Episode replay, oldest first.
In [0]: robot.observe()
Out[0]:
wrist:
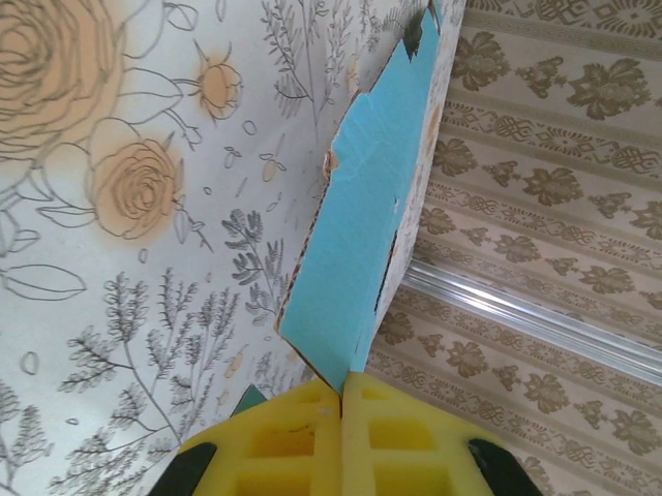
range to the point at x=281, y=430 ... 71 millimeters.
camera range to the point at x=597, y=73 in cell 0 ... 399 millimeters.
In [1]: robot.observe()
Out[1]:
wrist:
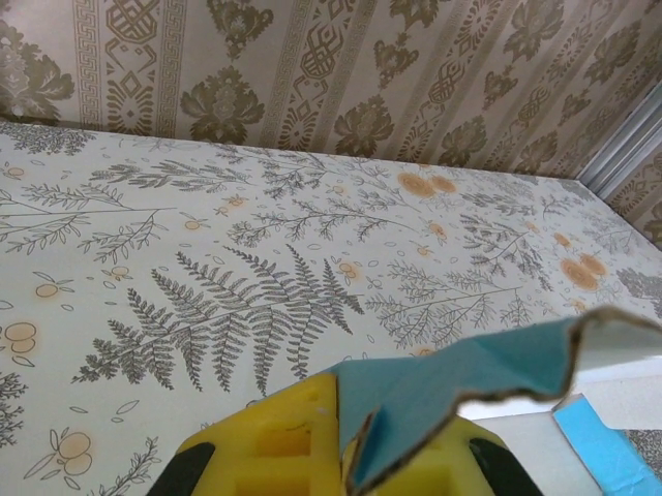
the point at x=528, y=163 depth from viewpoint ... 554 millimeters.
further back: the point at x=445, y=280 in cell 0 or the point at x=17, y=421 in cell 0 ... The point at x=445, y=280 in cell 0.
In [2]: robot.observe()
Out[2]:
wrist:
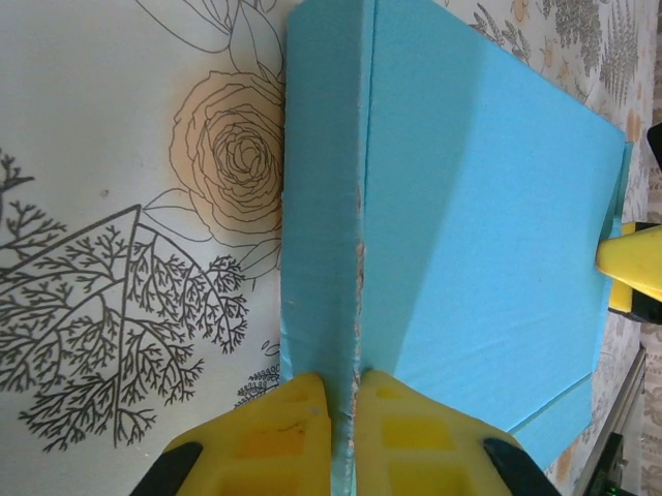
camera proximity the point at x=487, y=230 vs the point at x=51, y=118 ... The point at x=51, y=118.
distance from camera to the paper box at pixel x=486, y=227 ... 125 millimeters.
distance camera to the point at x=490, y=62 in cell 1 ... 405 millimeters.
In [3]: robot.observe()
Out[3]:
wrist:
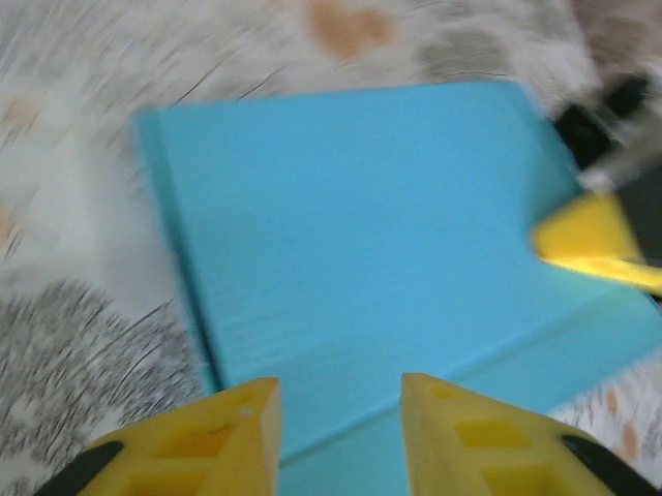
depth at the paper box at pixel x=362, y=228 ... 167 millimeters.
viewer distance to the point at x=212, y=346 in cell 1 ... 206 millimeters.
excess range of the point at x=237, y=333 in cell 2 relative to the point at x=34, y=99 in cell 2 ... 31 millimeters.
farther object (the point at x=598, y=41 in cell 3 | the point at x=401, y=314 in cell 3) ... The point at x=598, y=41 in cell 3.
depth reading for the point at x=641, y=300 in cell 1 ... 400 millimeters.
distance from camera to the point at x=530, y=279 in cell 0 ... 678 millimeters.
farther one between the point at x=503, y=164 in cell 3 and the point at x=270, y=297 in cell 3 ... The point at x=503, y=164 in cell 3.
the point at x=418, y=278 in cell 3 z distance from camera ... 166 millimeters.
